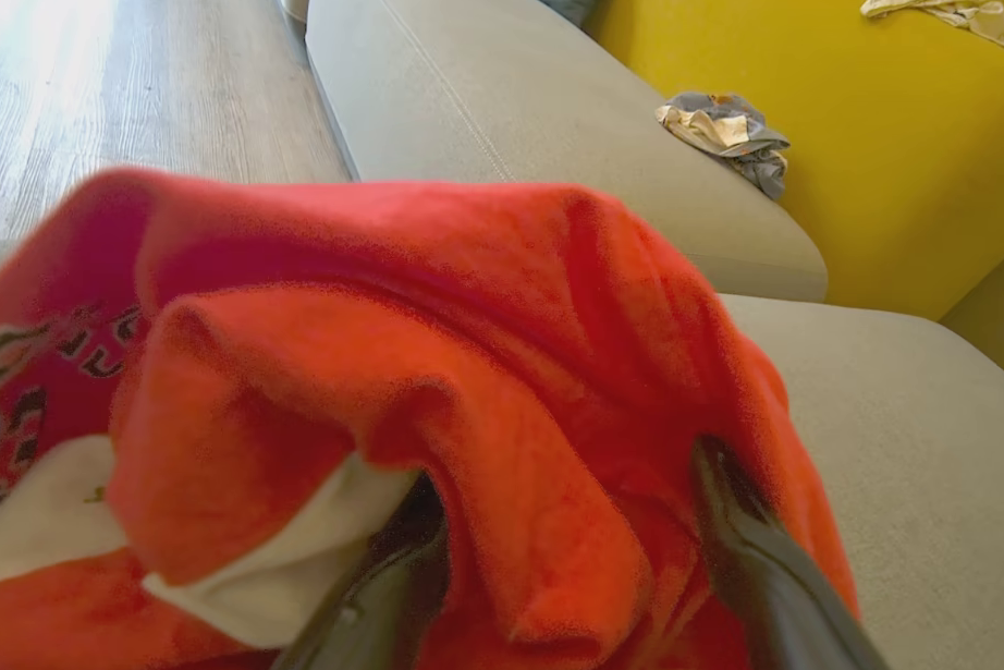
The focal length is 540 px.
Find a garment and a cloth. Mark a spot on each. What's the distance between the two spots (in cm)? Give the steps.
Garment: pixel (715, 122), depth ~ 73.4 cm
Cloth: pixel (972, 4), depth ~ 73.3 cm
Offset across the image ~ 41.0 cm
Depth offset = 73.4 - 73.3 = 0.1 cm
Straight-line distance = sqrt(offset across the image**2 + depth offset**2) = sqrt(41.0**2 + 0.1**2) = 41.0 cm
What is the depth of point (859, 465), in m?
0.352
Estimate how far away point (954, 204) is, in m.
0.723
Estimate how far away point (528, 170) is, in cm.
52.2
